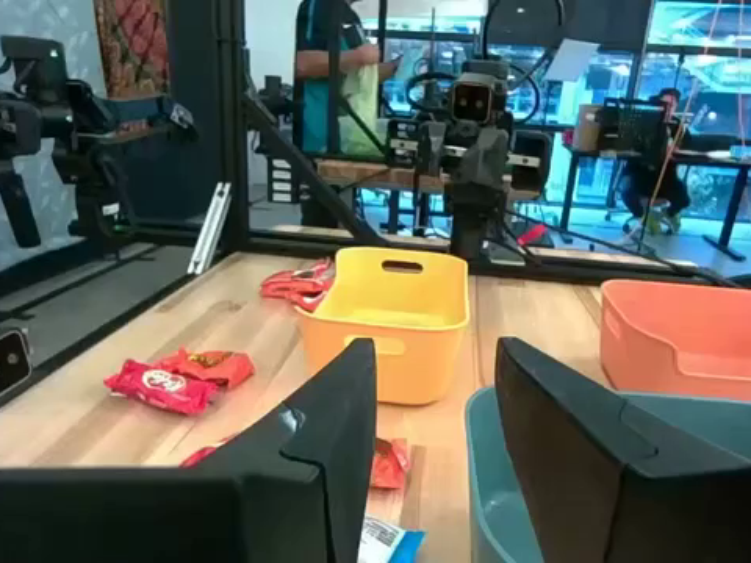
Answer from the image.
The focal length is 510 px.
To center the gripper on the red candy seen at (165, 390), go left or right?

Left

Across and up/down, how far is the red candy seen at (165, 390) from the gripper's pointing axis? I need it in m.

Left by 0.196 meters, down by 0.165 meters

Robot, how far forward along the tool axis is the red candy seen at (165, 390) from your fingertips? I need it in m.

About 0.242 meters

